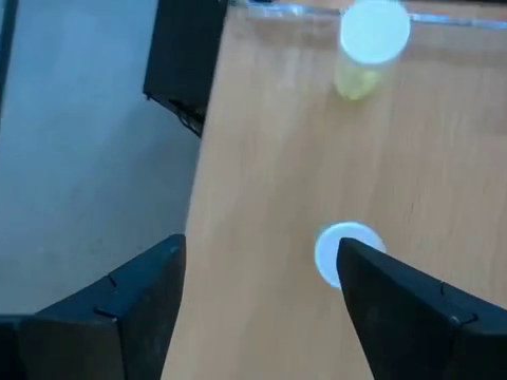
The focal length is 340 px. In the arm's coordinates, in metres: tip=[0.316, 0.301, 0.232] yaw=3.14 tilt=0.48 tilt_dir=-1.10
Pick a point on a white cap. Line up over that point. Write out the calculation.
White cap: pixel (375, 19)
Where the gripper would land: (287, 237)
Gap right in the image ≈ 0.041 m
Gap up in the image ≈ 0.089 m
Image right, in the arm's axes = (cos(yaw), sin(yaw)) = (cos(3.14), sin(3.14)) = (-1.000, 0.002)
Image up, in the arm's axes = (-sin(yaw), cos(yaw)) = (-0.002, -1.000)
Move = gap right · image right + gap up · image up = 0.041 · (-1.000, 0.002) + 0.089 · (-0.002, -1.000) = (-0.041, -0.089) m
Goal = tip + move = (0.316, 0.301) + (-0.041, -0.089) = (0.275, 0.212) m
Distance to move = √((-0.041)² + (-0.089)²) = 0.098 m
Lined up already (within 0.02 m)? 0.098 ≥ 0.02, so no
